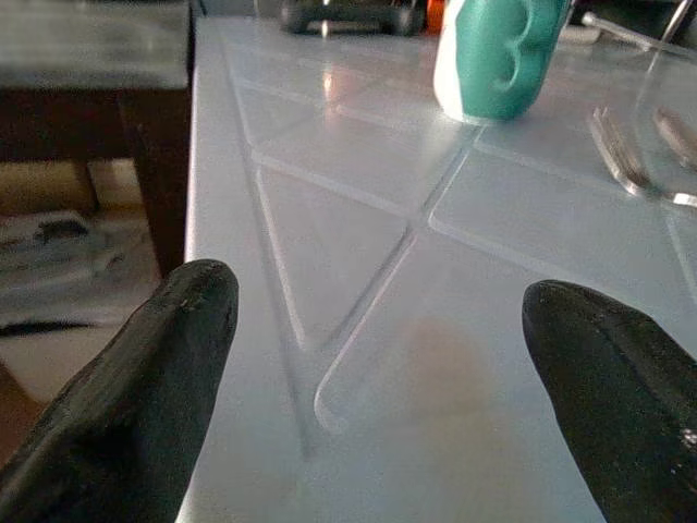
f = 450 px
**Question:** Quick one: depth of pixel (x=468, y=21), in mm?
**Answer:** 275 mm.

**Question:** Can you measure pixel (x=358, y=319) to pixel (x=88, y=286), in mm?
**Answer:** 874 mm.

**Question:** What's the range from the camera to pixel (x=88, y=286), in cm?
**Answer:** 84.8 cm.

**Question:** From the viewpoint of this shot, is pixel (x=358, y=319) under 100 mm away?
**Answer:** No.

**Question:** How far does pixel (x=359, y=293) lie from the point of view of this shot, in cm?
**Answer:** 15.6 cm.

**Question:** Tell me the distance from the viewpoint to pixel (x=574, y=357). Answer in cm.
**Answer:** 8.0 cm.

